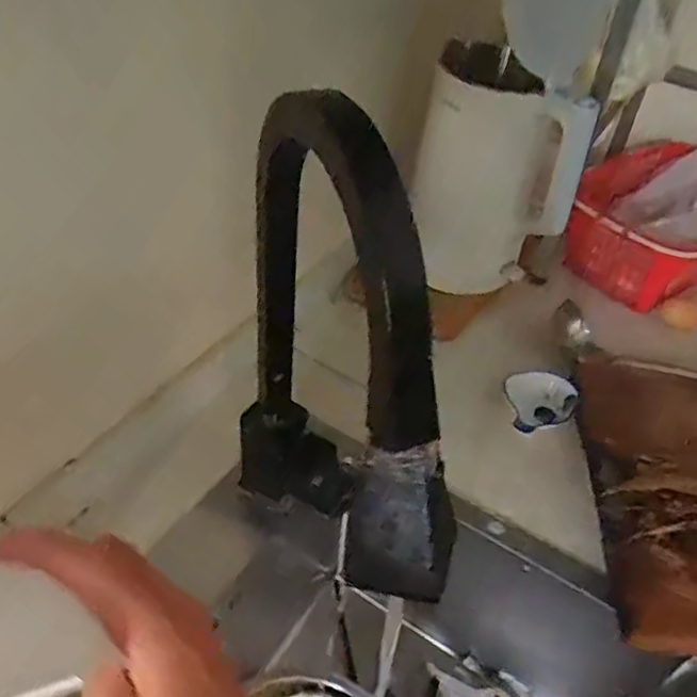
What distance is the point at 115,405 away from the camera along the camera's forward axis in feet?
2.566

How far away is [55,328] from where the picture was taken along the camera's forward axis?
75.3 cm

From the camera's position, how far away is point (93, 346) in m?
0.759

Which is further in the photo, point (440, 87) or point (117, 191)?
point (440, 87)

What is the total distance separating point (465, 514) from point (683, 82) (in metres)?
0.915

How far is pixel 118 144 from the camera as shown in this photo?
2.148ft

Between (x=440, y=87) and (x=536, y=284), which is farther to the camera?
(x=536, y=284)

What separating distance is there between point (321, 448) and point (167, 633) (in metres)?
0.308

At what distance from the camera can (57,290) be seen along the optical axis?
737 millimetres

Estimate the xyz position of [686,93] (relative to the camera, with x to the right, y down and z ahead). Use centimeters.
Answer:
(60.0, -45.3, 121.6)

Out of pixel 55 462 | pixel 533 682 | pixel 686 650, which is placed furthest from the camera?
pixel 55 462

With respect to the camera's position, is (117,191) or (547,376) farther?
(547,376)

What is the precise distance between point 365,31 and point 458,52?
0.125 metres

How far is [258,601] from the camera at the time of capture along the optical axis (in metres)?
0.832

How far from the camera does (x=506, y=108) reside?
2.557 ft

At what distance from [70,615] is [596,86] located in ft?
3.488

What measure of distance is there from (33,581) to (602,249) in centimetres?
77.3

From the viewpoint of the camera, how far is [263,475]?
62.1 cm

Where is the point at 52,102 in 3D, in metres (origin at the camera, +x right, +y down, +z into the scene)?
(-0.278, -0.231, 0.645)

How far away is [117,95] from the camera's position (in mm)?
629

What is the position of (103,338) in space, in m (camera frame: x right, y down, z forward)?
(-0.269, -0.011, 0.755)

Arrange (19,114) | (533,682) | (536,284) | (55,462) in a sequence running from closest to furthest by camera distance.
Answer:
(19,114), (533,682), (55,462), (536,284)

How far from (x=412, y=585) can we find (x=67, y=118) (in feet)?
1.788
